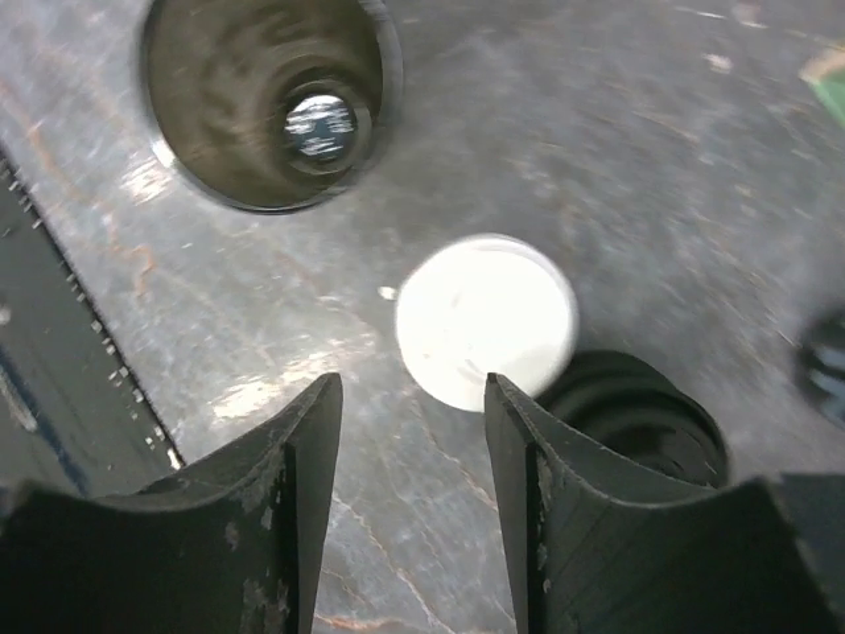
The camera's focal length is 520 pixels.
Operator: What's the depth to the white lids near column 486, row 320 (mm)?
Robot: The camera is 253 millimetres from the white lids near column 486, row 320.
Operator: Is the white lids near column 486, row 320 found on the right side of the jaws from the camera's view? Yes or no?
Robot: Yes.
